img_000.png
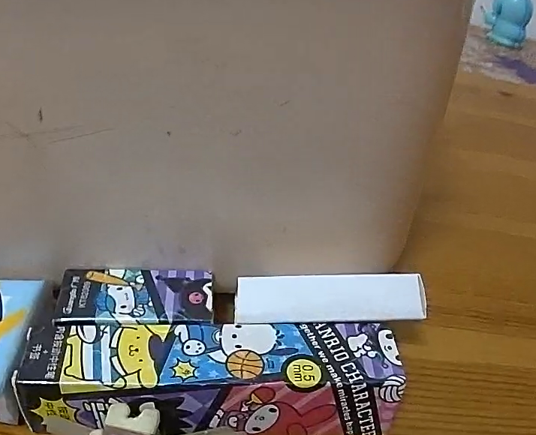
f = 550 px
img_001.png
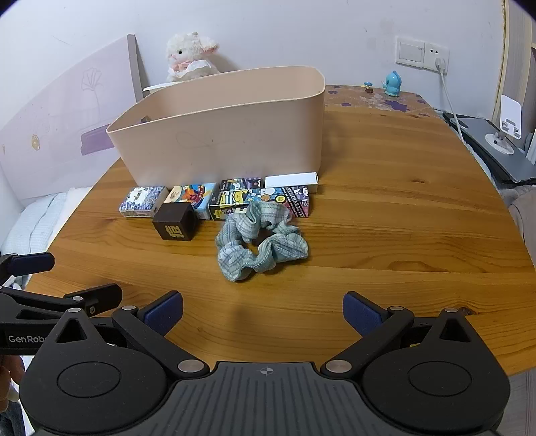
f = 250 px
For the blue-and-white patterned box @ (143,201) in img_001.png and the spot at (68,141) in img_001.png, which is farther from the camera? The spot at (68,141) in img_001.png
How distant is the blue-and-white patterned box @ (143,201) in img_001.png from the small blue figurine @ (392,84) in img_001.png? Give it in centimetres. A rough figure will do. Approximately 64cm
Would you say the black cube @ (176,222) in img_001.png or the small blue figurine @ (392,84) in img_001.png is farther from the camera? The small blue figurine
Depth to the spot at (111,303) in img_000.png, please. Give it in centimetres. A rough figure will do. Approximately 17cm
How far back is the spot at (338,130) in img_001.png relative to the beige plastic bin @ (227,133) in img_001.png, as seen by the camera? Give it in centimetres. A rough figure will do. Approximately 16cm
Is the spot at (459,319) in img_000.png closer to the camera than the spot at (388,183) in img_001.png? Yes
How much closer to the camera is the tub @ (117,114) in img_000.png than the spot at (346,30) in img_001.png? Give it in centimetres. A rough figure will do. 34cm
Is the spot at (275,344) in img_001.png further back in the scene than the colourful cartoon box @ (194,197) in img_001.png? No
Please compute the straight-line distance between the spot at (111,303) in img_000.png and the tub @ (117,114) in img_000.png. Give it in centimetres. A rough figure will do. Approximately 6cm
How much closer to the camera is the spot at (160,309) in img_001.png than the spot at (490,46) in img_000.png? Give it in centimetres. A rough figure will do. 45cm
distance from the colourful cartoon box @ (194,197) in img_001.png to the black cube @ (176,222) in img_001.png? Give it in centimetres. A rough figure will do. Approximately 5cm
